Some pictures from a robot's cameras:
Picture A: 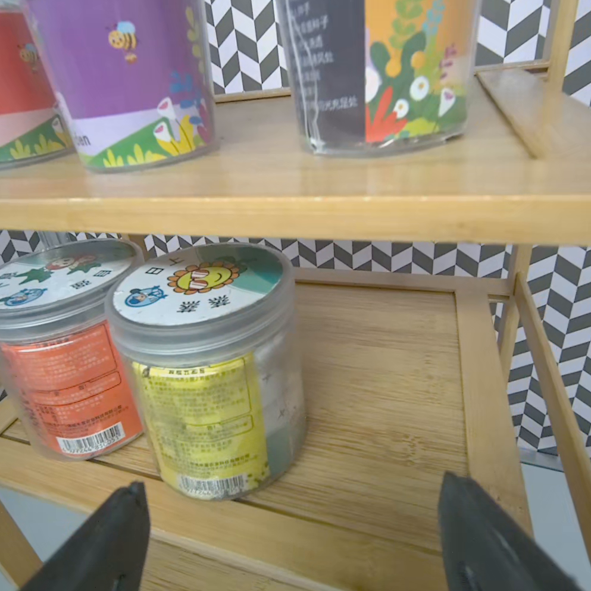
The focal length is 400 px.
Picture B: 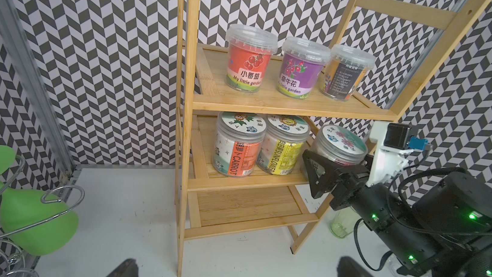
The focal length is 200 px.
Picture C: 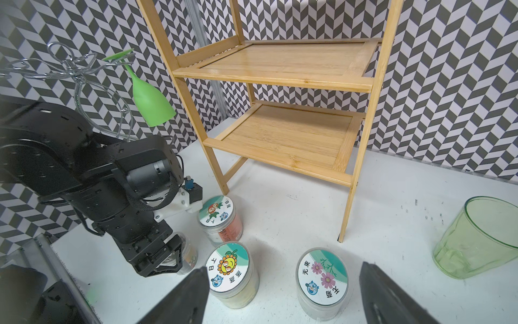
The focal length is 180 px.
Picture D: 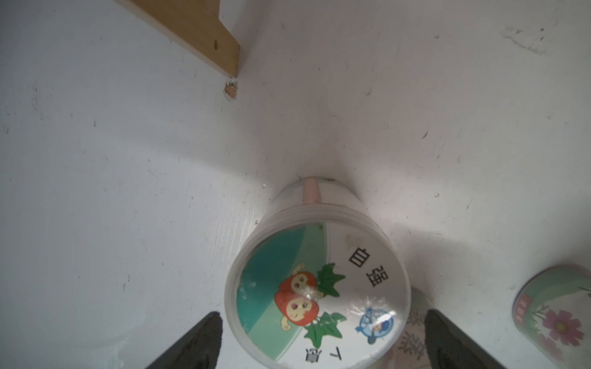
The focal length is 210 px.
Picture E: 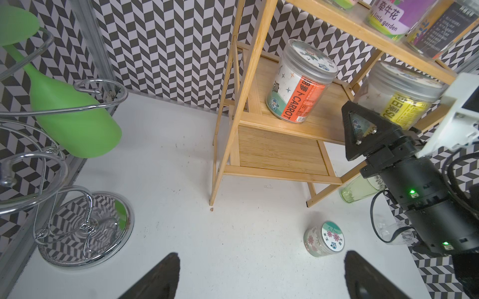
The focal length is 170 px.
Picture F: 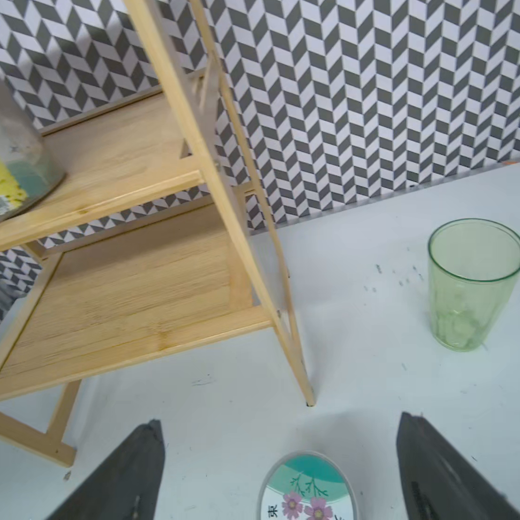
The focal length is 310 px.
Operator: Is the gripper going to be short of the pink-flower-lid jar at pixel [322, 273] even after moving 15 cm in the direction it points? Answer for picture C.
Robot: No
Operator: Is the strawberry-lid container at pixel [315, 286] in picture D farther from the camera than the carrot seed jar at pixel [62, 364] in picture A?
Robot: No
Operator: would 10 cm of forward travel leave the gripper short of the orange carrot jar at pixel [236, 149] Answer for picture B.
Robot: Yes
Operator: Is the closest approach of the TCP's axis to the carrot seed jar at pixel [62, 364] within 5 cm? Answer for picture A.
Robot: No
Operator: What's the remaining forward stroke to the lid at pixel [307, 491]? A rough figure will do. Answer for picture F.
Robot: 8 cm
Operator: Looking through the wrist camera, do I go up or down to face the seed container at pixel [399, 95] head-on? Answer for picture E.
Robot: Up
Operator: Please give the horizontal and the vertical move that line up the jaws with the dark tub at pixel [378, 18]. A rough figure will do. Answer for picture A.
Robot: Right 2 cm, then up 10 cm
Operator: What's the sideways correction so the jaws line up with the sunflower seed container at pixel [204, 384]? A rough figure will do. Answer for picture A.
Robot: Left 3 cm
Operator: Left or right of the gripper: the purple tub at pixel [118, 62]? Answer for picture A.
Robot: Left
